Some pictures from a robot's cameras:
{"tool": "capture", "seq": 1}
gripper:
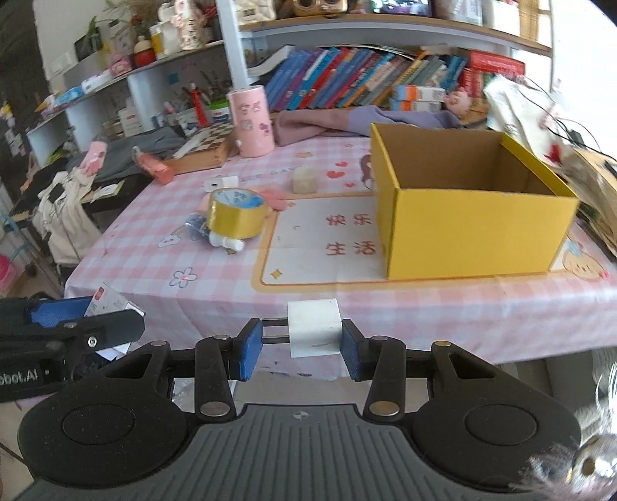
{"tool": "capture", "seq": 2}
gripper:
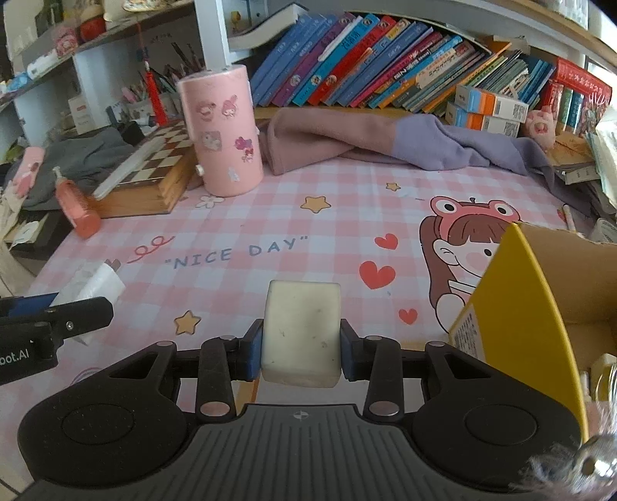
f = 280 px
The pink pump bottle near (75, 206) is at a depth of 12.1 inches.
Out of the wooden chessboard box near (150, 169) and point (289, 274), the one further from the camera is the wooden chessboard box near (150, 169).
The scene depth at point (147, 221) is 13.4 inches.
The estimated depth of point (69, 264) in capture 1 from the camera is 28.1 inches.
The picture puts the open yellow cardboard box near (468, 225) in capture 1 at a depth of 9.7 inches.
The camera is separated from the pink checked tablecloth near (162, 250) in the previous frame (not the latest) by 16.0 inches.
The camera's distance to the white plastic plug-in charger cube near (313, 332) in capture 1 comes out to 4.9 inches.
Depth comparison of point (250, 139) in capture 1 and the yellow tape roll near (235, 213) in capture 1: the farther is point (250, 139) in capture 1.
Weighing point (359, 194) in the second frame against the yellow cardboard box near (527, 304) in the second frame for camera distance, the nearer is the yellow cardboard box near (527, 304) in the second frame.
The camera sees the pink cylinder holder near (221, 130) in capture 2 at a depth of 11.6 inches.
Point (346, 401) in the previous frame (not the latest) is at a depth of 34.8 inches.
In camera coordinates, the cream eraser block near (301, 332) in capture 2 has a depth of 4.7 inches.
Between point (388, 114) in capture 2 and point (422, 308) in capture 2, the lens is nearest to point (422, 308) in capture 2.
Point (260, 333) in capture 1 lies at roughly 4.8 inches from the camera.
